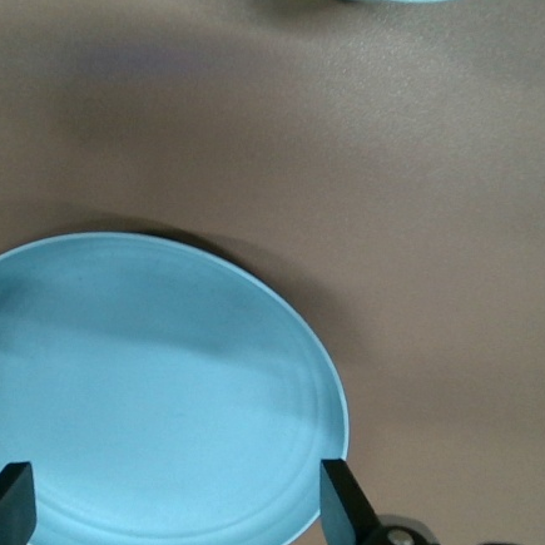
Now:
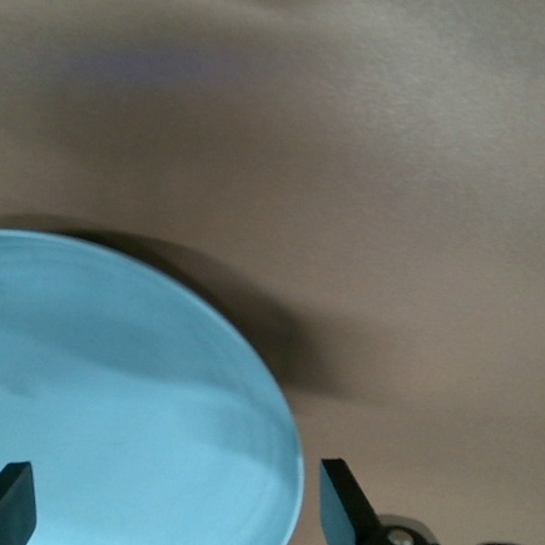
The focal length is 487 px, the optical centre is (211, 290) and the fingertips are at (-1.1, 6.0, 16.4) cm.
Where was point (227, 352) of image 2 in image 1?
[280, 326]
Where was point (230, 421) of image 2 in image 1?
[281, 387]
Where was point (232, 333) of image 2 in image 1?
[284, 308]
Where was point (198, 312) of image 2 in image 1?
[255, 293]
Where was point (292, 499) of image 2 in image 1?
[339, 452]
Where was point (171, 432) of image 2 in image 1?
[229, 401]
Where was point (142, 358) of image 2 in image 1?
[204, 337]
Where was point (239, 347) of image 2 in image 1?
[291, 320]
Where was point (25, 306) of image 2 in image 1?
[101, 297]
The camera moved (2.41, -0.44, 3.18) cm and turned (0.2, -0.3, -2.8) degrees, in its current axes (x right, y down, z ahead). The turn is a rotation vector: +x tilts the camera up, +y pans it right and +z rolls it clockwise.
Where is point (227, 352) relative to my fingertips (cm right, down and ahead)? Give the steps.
In image 1: (280, 326)
Lens distortion: small
Corrected for the turn = (280, 326) rotated by (-0.2, 0.3, 2.8) degrees = (281, 331)
Disparity in x = 281 - 227 = 54 px
Pixels from centre = 281 - 211 = 70 px
Depth = (focal length * move right - pixels from centre * move ahead) / disparity = (487 * 2.41 - 70 * 3.18) / 54 = (1173.67 - 222.6) / 54 = 951.07 / 54 = 17.6 cm
Right of the camera = (x - centre x) * depth / focal length = (227 - 211) * 17.6 / 487 = 0.6 cm
Down from the camera = (y - centre y) * depth / focal length = (352 - 290) * 17.6 / 487 = 2.2 cm
From the fingertips = (right, down, depth) - fingertips = (0.6, 2.2, 17.6) - (-1.1, 6.0, 16.4) = (1.7, -3.8, 1.2) cm
Between the fingers? no
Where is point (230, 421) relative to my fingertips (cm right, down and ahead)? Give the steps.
In image 1: (281, 387)
Lens distortion: small
Corrected for the turn = (281, 387) rotated by (-0.2, 0.3, 2.8) degrees = (279, 392)
Disparity in x = 279 - 230 = 49 px
Pixels from centre = 279 - 211 = 68 px
Depth = (focal length * move right - pixels from centre * move ahead) / disparity = (487 * 2.41 - 68 * 3.18) / 49 = (1173.67 - 216.24) / 49 = 957.43 / 49 = 19.5 cm
Right of the camera = (x - centre x) * depth / focal length = (230 - 211) * 19.5 / 487 = 0.8 cm
Down from the camera = (y - centre y) * depth / focal length = (421 - 290) * 19.5 / 487 = 5.2 cm
From the fingertips = (right, down, depth) - fingertips = (0.8, 5.2, 19.5) - (-1.1, 6.0, 16.4) = (1.9, -0.8, 3.1) cm
Between the fingers? no
